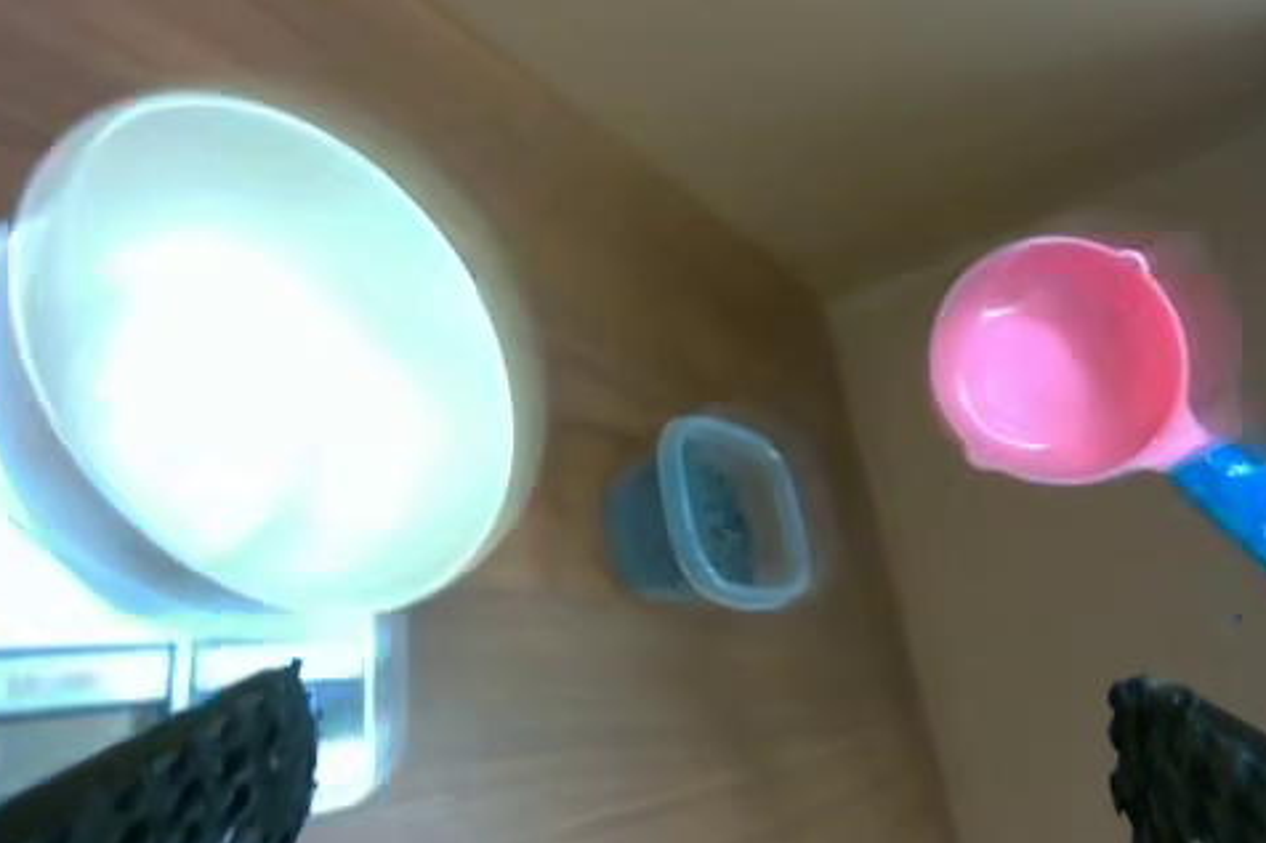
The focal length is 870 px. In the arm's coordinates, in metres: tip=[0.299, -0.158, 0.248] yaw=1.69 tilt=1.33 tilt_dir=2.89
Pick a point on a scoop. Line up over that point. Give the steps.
Scoop: at (1059, 360)
Where the gripper would land: left of the image
Error right in the image ≈ 0.146 m
Error up in the image ≈ 0.153 m
Image right, in the arm's axes = (cos(yaw), sin(yaw)) = (cos(1.69), sin(1.69)) = (-0.119, 0.993)
Image up, in the arm's axes = (-sin(yaw), cos(yaw)) = (-0.993, -0.119)
Move = error right × image right + error up × image up = 0.146 × (-0.119, 0.993) + 0.153 × (-0.993, -0.119) = (-0.169, 0.127) m
Target = tip + move = (0.299, -0.158) + (-0.169, 0.127) = (0.130, -0.031) m
Distance to move = √((-0.169)² + 0.127²) = 0.211 m
Already lined up (within 0.02 m)? 0.211 ≥ 0.02, so no
